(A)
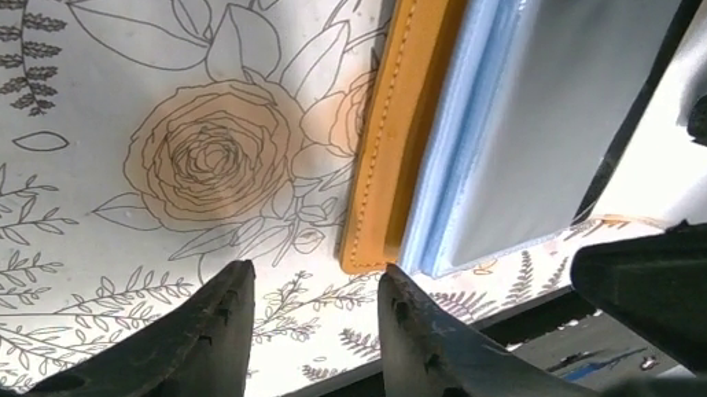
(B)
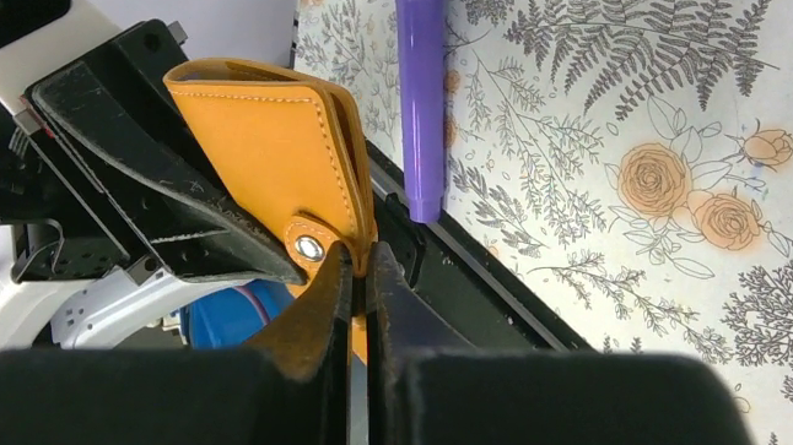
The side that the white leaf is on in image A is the left.
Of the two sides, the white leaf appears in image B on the right.
